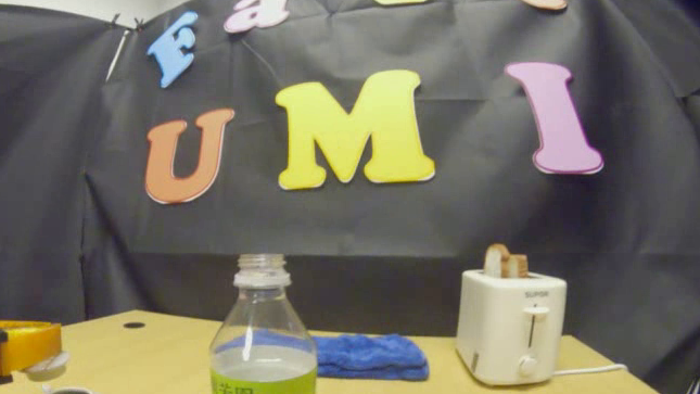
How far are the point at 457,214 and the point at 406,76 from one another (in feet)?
1.286

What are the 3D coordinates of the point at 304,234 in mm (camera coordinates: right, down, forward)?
(-101, 95, 766)

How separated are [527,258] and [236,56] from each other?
1.027 meters

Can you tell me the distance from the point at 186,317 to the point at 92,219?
0.579 metres

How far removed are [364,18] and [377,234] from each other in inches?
27.77

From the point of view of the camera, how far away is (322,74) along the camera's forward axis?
2.879ft

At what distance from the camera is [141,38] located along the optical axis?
50.98 inches

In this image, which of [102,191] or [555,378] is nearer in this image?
[555,378]

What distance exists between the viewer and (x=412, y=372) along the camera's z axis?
0.440 metres

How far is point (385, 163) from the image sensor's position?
0.758 meters

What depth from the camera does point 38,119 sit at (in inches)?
34.50

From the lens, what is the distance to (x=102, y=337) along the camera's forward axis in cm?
54.8

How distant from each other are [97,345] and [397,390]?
0.570 m

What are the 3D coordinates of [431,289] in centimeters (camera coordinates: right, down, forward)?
(16.8, 19.9, 66.4)

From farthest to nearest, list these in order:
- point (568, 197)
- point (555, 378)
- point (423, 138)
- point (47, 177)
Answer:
point (47, 177) → point (423, 138) → point (568, 197) → point (555, 378)

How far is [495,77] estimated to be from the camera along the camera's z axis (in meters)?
0.728

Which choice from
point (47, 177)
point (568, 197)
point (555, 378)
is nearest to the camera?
point (555, 378)

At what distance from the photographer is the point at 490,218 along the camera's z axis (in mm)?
658

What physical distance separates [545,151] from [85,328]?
3.725 feet

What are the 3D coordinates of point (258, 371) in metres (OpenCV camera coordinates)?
(-0.040, 0.090, 0.137)

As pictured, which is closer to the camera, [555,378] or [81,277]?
[555,378]

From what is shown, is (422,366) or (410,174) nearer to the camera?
(422,366)

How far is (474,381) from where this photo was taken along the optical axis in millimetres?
420
